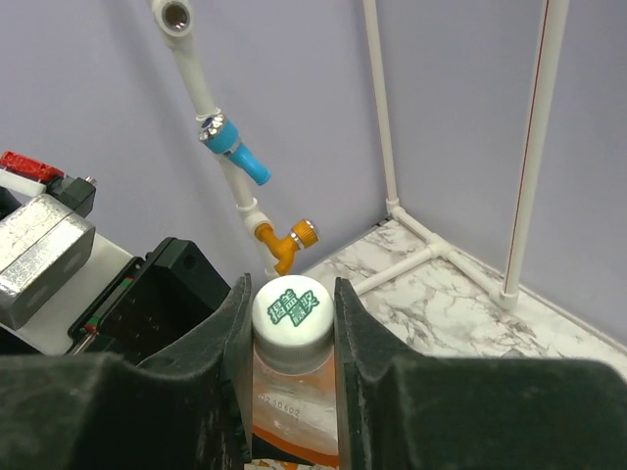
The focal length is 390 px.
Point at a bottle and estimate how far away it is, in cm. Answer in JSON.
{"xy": [295, 418], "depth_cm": 15.4}
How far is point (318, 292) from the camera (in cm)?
13.0
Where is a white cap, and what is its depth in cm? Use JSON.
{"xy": [292, 307], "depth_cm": 12.6}
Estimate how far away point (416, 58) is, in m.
0.689
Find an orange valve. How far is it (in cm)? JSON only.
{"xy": [304, 235], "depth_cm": 54.0}
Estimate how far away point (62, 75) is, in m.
0.526
